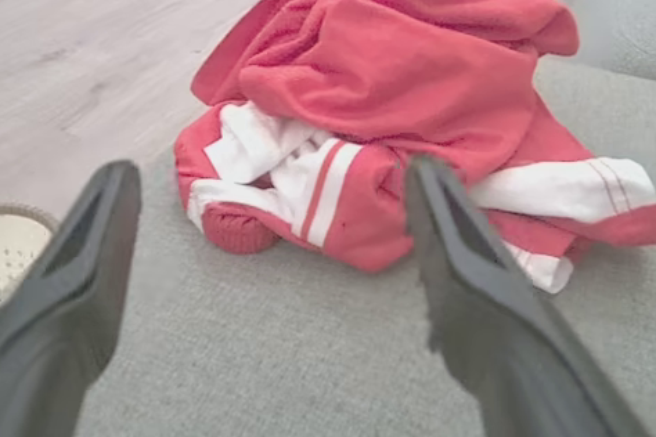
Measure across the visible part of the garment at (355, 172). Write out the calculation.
True size ≈ 16.4 cm
Endpoints: (212, 241), (531, 88)
Size in pixels = sqrt((531 - 212)^2 + (241 - 88)^2) = 354 px
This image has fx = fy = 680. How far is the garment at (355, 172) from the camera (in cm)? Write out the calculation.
Depth = focal length * true size / size in pixels = 680 * 16.4 / 354 = 31.5 cm
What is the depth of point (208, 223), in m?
0.31
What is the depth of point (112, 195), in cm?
9.5
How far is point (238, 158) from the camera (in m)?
0.33
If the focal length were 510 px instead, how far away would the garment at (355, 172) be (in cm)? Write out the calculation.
Depth = focal length * true size / size in pixels = 510 * 16.4 / 354 = 23.6 cm
